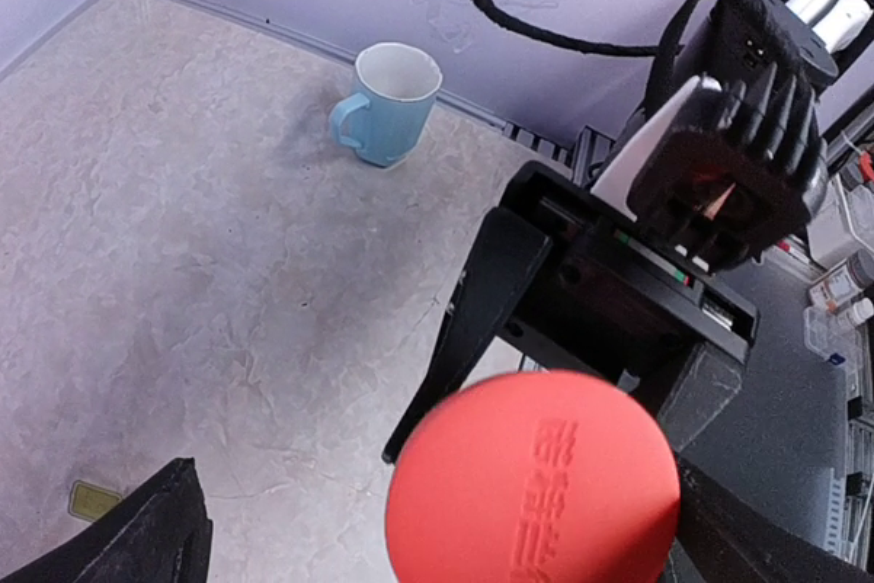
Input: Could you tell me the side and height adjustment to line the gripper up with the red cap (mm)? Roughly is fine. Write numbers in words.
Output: Eighteen millimetres to the right, twenty millimetres up
